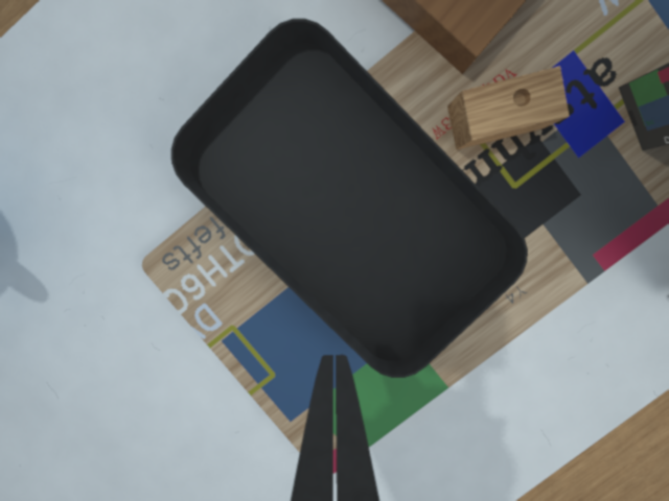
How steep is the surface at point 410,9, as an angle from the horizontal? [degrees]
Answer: 90 deg
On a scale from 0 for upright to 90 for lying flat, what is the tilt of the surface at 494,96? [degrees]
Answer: 90 deg
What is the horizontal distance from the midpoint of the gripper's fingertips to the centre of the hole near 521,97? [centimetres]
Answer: 17.9 cm
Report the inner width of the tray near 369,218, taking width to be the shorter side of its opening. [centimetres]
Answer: 13.1 cm
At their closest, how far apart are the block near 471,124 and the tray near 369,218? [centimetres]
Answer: 1.6 cm
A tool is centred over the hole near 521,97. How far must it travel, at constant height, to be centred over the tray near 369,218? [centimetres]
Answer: 12.7 cm
